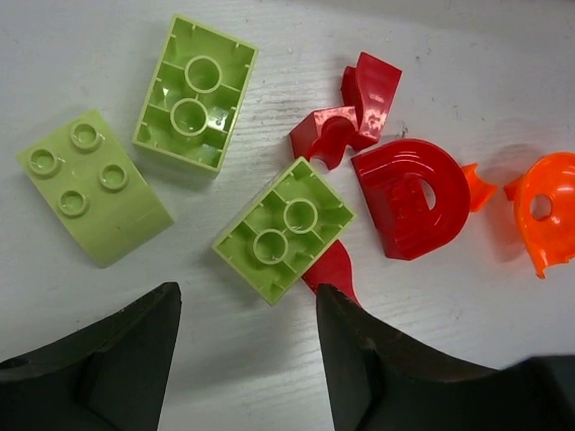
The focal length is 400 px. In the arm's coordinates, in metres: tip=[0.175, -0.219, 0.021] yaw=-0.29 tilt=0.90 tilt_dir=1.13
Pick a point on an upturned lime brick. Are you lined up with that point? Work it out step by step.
Upturned lime brick: pixel (283, 230)
Spot straight below the gripper: (253, 291)
Error right in the image ≈ 0.011 m
Error up in the image ≈ 0.023 m
Image right, in the arm's axes = (cos(yaw), sin(yaw)) = (cos(-0.29), sin(-0.29)) = (0.958, -0.286)
Image up, in the arm's axes = (-sin(yaw), cos(yaw)) = (0.286, 0.958)
Move = error right * image right + error up * image up = 0.011 * (0.958, -0.286) + 0.023 * (0.286, 0.958) = (0.017, 0.019) m
Goal = tip + move = (0.175, -0.219) + (0.017, 0.019) = (0.192, -0.200) m
Distance to move = sqrt(0.017^2 + 0.019^2) = 0.025 m
Lined up (within 0.02 m)? 0.025 >= 0.02, so no
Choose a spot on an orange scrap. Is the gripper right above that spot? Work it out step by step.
Orange scrap: pixel (480, 187)
Spot straight below the gripper: (253, 291)
Error right in the image ≈ 0.108 m
Error up in the image ≈ 0.045 m
Image right, in the arm's axes = (cos(yaw), sin(yaw)) = (cos(-0.29), sin(-0.29)) = (0.958, -0.286)
Image up, in the arm's axes = (-sin(yaw), cos(yaw)) = (0.286, 0.958)
Move = error right * image right + error up * image up = 0.108 * (0.958, -0.286) + 0.045 * (0.286, 0.958) = (0.116, 0.012) m
Goal = tip + move = (0.175, -0.219) + (0.116, 0.012) = (0.291, -0.207) m
Distance to move = sqrt(0.116^2 + 0.012^2) = 0.117 m
Lined up (within 0.02 m)? 0.117 >= 0.02, so no
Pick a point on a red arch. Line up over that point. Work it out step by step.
Red arch: pixel (413, 198)
Spot straight below the gripper: (253, 291)
Error right in the image ≈ 0.065 m
Error up in the image ≈ 0.036 m
Image right, in the arm's axes = (cos(yaw), sin(yaw)) = (cos(-0.29), sin(-0.29)) = (0.958, -0.286)
Image up, in the arm's axes = (-sin(yaw), cos(yaw)) = (0.286, 0.958)
Move = error right * image right + error up * image up = 0.065 * (0.958, -0.286) + 0.036 * (0.286, 0.958) = (0.073, 0.016) m
Goal = tip + move = (0.175, -0.219) + (0.073, 0.016) = (0.248, -0.203) m
Distance to move = sqrt(0.073^2 + 0.016^2) = 0.075 m
Lined up before the move (within 0.02 m)? 0.075 >= 0.02, so no
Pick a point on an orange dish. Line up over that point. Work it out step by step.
Orange dish: pixel (550, 212)
Spot straight below the gripper: (253, 291)
Error right in the image ≈ 0.145 m
Error up in the image ≈ 0.033 m
Image right, in the arm's axes = (cos(yaw), sin(yaw)) = (cos(-0.29), sin(-0.29)) = (0.958, -0.286)
Image up, in the arm's axes = (-sin(yaw), cos(yaw)) = (0.286, 0.958)
Move = error right * image right + error up * image up = 0.145 * (0.958, -0.286) + 0.033 * (0.286, 0.958) = (0.148, -0.010) m
Goal = tip + move = (0.175, -0.219) + (0.148, -0.010) = (0.323, -0.229) m
Distance to move = sqrt(0.148^2 + (-0.010)^2) = 0.148 m
Lined up before the move (within 0.02 m)? 0.148 >= 0.02, so no
